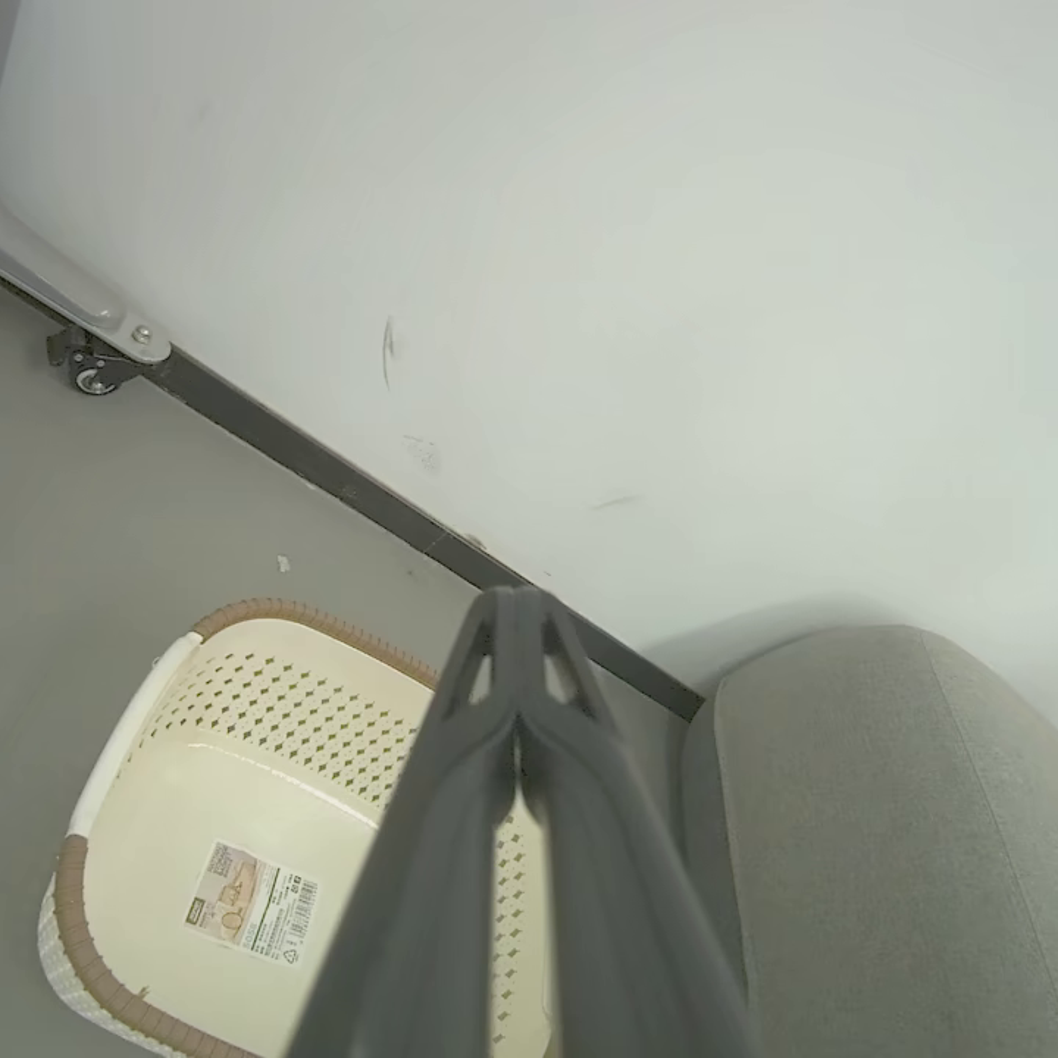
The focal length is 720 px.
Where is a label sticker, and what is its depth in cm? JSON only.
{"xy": [252, 905], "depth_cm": 46.6}
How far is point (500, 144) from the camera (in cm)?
50.2
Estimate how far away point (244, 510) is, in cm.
64.2
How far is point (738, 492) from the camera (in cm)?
68.2
